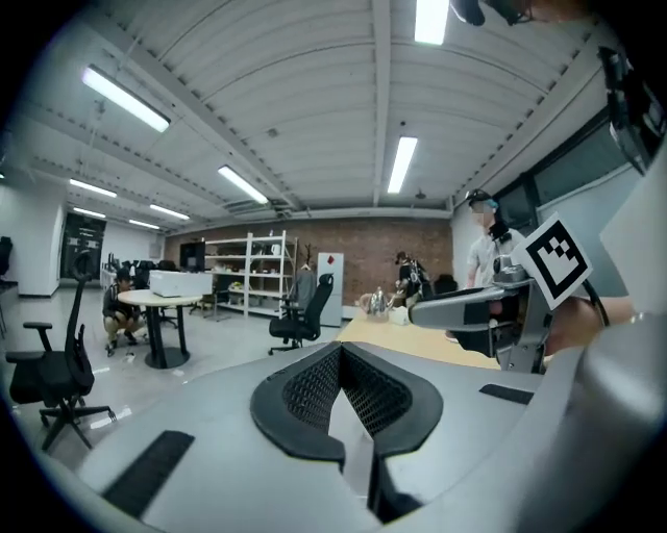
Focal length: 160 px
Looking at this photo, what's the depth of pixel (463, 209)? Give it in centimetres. 278.6 cm
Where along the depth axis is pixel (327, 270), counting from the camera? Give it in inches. 125.9 in
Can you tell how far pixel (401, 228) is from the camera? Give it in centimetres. 360.4 cm
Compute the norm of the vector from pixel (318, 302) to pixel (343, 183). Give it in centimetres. 238.2 cm
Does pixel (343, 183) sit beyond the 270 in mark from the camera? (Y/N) N
